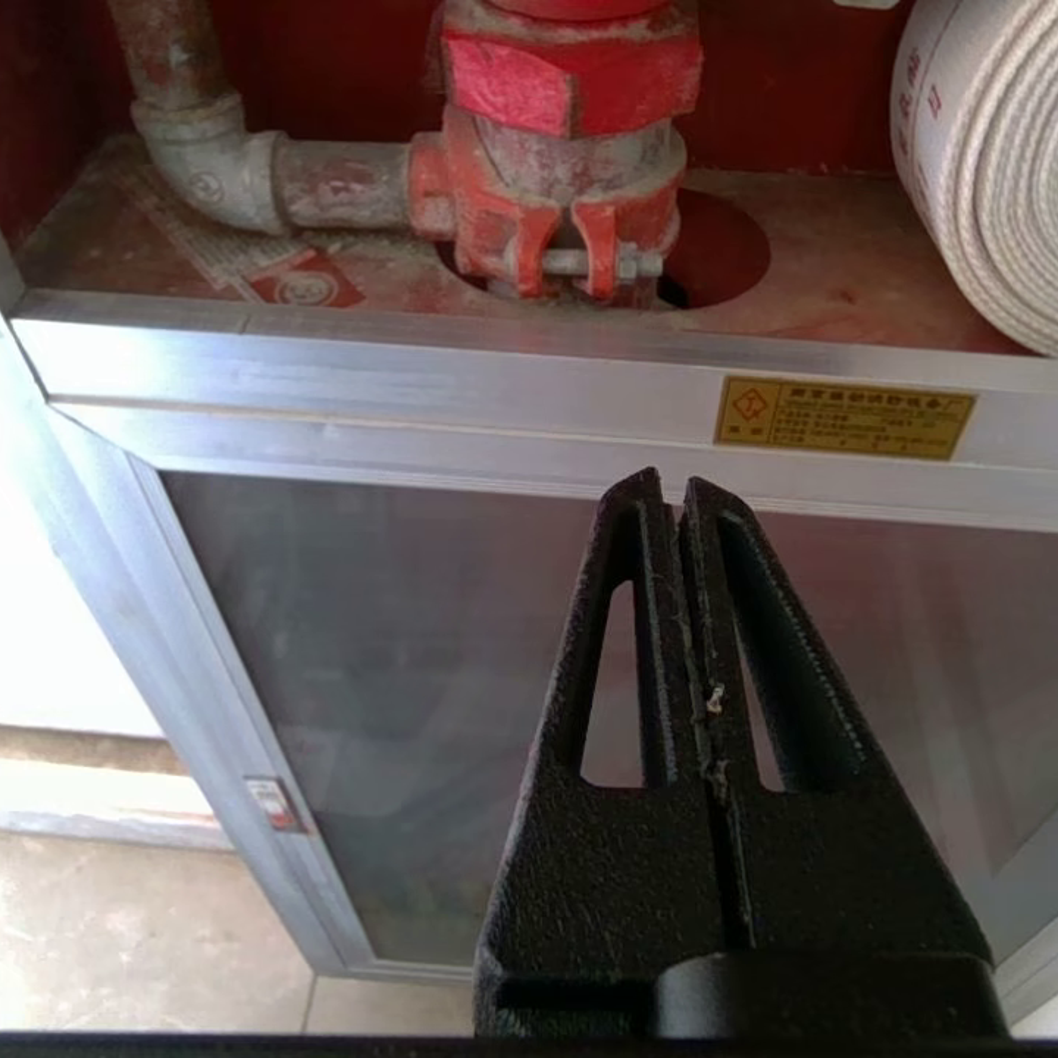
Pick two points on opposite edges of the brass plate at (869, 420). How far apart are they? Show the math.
Physical size ≈ 9.3 cm
Edges: (719, 409), (964, 428)
Apparent size = sqrt((964 - 719)^2 + (428 - 409)^2) = 246 px
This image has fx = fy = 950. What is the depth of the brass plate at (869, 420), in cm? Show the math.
Depth = focal length * physical size / apparent size = 950 * 9.3 / 246 = 35.9 cm
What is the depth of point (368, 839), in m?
0.713
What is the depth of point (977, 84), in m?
0.305
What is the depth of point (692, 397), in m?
0.362
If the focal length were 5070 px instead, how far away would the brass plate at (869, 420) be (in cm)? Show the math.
Depth = focal length * physical size / apparent size = 5070 * 9.3 / 246 = 191.7 cm
